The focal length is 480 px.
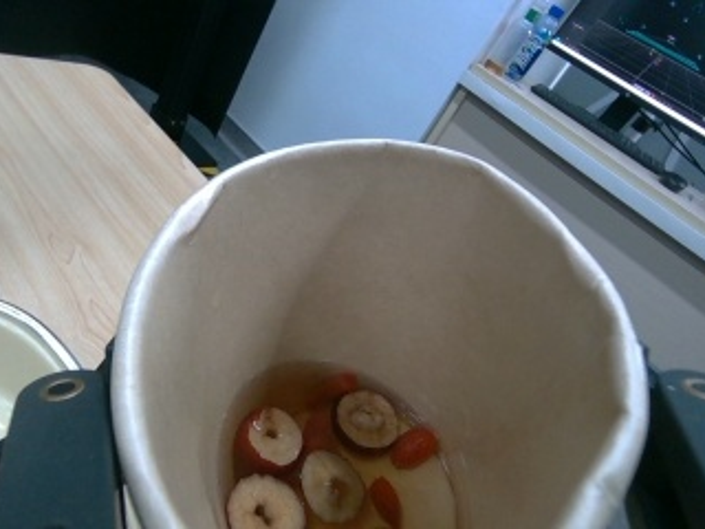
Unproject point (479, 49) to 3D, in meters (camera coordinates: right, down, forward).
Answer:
(0.330, -0.566, 1.288)

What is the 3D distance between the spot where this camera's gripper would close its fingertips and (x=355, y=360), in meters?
0.037

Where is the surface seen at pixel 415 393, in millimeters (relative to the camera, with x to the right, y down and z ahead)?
(17, 36, 137)

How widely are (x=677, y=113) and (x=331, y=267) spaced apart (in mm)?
1741

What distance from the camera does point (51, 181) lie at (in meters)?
0.385

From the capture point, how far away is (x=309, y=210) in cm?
10.2

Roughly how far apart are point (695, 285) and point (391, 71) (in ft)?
3.106

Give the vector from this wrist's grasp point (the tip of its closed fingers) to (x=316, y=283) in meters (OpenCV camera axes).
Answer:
(-0.008, -0.002, 0.009)

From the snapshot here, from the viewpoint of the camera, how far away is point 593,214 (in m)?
1.235

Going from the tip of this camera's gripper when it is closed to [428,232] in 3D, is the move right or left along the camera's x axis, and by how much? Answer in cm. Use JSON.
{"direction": "right", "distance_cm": 1.8}

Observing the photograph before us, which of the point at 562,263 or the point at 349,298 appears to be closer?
the point at 562,263

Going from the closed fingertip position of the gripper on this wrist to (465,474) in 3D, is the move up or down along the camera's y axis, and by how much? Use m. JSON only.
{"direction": "down", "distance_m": 0.043}

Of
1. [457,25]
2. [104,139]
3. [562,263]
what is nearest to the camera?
[562,263]

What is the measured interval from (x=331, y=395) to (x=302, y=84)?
161.0 centimetres

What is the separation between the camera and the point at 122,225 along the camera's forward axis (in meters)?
0.389

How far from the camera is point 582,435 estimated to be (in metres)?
0.075

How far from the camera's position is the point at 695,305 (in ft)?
3.778

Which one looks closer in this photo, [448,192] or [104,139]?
[448,192]

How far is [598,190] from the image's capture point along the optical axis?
1.219 metres

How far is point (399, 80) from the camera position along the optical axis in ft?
4.668

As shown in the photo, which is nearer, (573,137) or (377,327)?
(377,327)

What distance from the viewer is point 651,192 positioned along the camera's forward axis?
1.159m

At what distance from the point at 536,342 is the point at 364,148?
1.95 inches

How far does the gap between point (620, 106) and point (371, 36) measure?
2.699ft

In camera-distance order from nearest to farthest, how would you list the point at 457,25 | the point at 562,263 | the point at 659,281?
the point at 562,263 < the point at 659,281 < the point at 457,25

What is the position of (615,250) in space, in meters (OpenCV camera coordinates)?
(0.639, -0.035, 1.223)

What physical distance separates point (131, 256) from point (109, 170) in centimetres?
11.7
